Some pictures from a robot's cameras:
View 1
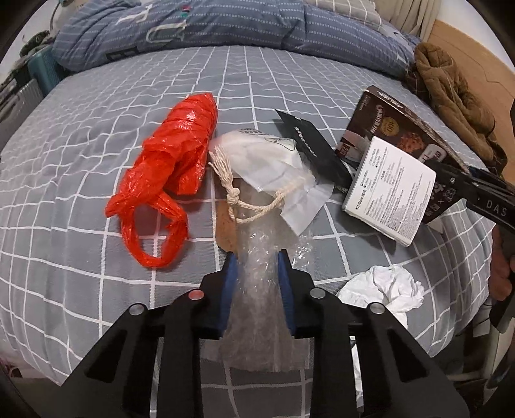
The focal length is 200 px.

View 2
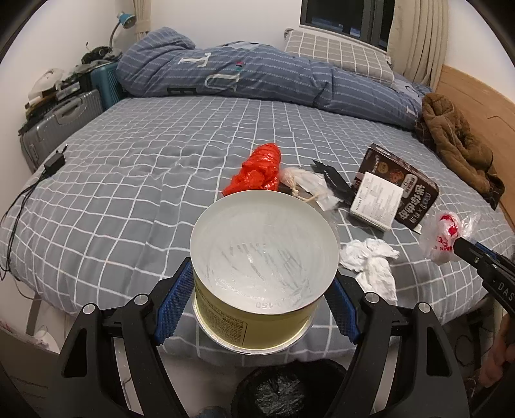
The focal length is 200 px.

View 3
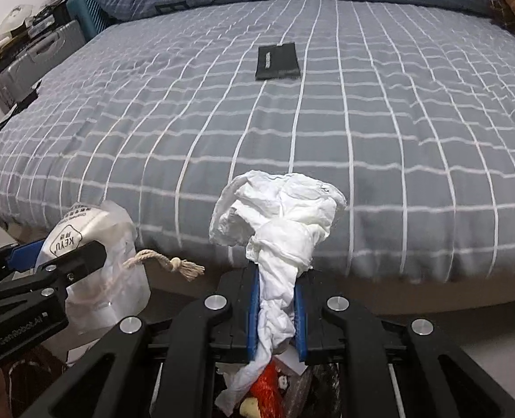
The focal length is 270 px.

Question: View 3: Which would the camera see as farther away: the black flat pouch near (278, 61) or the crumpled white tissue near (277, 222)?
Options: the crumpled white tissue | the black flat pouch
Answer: the black flat pouch

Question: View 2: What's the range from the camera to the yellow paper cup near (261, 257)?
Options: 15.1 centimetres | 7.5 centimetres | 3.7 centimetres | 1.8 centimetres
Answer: 7.5 centimetres

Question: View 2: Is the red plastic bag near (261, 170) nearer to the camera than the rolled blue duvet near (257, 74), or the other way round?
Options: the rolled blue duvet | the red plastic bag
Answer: the red plastic bag

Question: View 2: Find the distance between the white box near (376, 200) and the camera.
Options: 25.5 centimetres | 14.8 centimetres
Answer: 25.5 centimetres

